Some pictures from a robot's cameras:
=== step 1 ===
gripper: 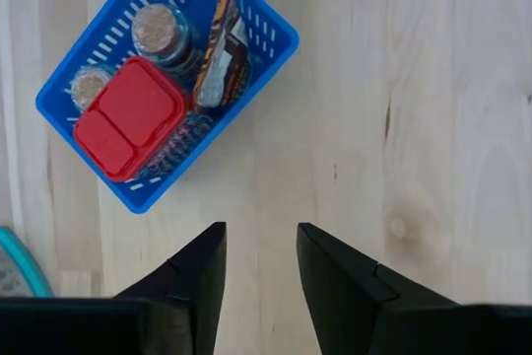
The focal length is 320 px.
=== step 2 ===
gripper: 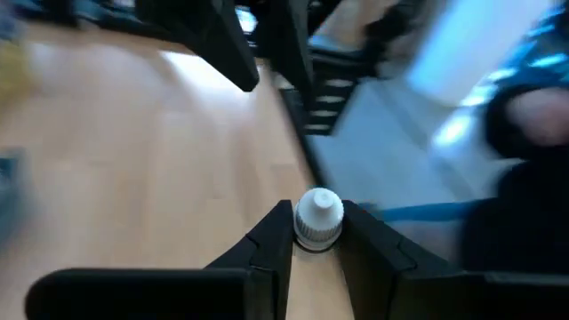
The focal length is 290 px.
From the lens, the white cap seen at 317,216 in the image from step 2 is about 3.4 inches away.
